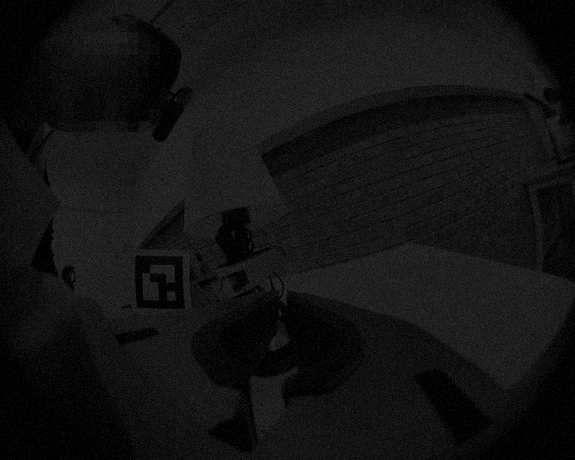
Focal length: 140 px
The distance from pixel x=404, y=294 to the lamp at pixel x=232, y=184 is 60.8 centimetres.
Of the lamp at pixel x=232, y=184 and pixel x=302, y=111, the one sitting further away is pixel x=302, y=111.
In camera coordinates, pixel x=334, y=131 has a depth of 60.7 centimetres.
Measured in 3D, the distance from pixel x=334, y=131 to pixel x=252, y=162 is 66.7 centimetres.
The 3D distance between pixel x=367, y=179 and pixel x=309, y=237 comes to 39.0 centimetres.
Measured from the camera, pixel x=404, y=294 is 37.0 centimetres away.
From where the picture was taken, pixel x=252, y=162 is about 17.6 centimetres away.
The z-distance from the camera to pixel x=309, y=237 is 65.5 centimetres.
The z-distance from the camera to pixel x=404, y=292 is 37.2 centimetres.
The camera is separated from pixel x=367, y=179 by 55.6 centimetres.
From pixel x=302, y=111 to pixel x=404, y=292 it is 88.3 centimetres.
